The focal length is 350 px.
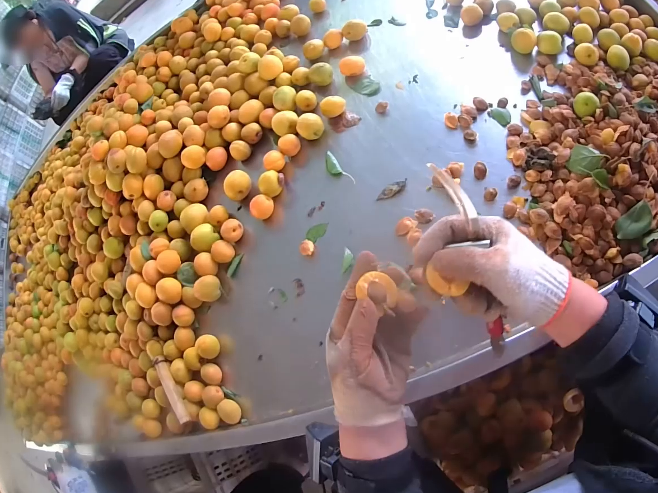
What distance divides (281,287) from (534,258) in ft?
1.14

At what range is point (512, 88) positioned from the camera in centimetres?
44.4

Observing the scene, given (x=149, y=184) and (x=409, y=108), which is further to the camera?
(x=149, y=184)

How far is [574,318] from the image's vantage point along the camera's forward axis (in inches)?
9.13

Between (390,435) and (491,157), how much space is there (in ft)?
1.24

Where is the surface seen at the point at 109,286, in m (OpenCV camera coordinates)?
(-0.438, 0.082, 0.573)

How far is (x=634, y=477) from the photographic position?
142 millimetres

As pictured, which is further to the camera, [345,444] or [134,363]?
[134,363]

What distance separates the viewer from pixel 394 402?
0.28m

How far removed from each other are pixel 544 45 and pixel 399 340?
1.743 feet

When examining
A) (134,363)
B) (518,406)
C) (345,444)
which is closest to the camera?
(345,444)

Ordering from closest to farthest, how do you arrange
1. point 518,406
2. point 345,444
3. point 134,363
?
point 345,444 → point 518,406 → point 134,363

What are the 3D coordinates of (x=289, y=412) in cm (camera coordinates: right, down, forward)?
(-6.5, 23.0, 44.1)

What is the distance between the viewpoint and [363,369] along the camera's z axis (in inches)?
10.88

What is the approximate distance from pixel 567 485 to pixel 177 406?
51.2cm

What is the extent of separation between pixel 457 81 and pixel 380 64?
0.14 meters

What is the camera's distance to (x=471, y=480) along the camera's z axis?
498 millimetres

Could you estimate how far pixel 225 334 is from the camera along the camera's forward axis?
51.6 centimetres

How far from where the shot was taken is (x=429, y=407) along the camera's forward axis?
574mm

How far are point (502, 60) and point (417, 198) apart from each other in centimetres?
29.9

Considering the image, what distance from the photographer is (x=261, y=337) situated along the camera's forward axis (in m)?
0.49

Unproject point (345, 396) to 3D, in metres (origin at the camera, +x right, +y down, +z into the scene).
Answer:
(0.009, 0.131, 0.281)
